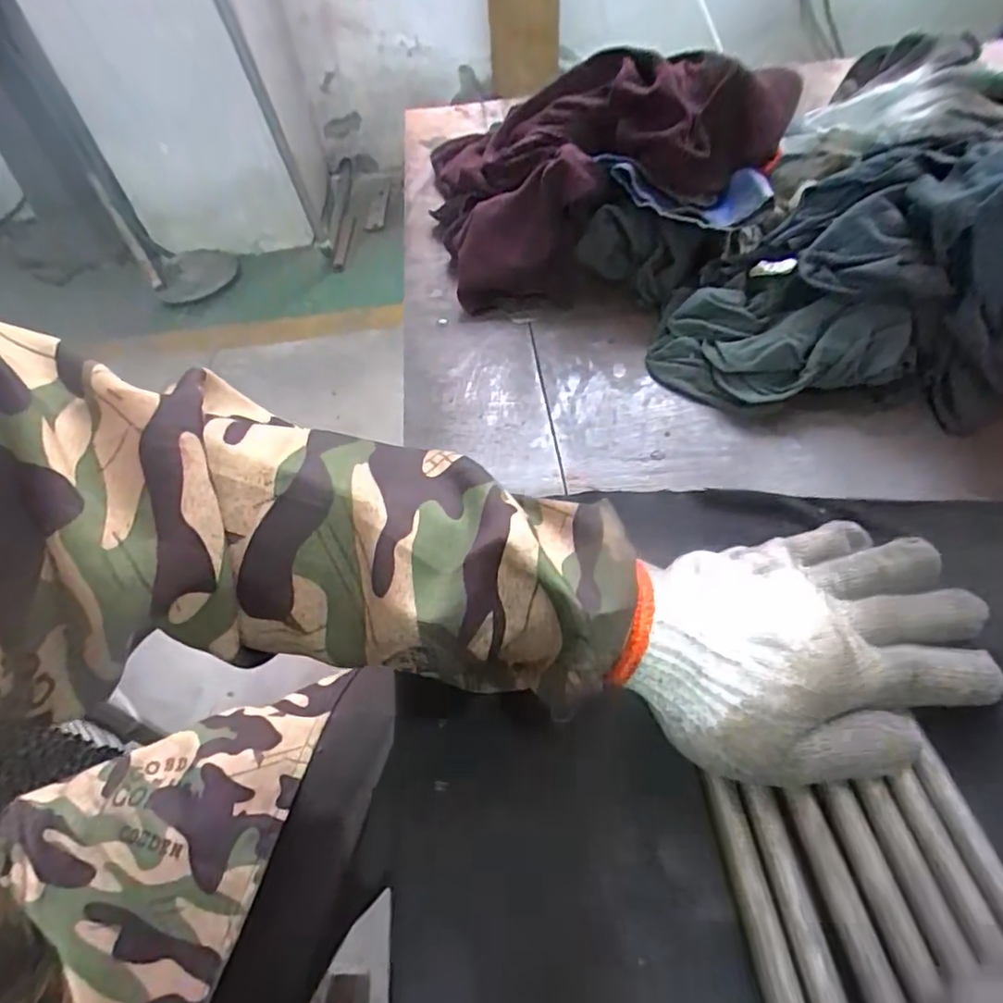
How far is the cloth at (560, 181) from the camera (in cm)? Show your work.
Opposite edges: (451, 261), (799, 75)
Physical span: about 36.5 cm
Span in pixels = sqrt((799 - 451)^2 + (261 - 75)^2) = 395 px
Focal length: about 580 px
Depth = focal length * physical span / span in pixels = 580 * 36.5 / 395 = 53.6 cm
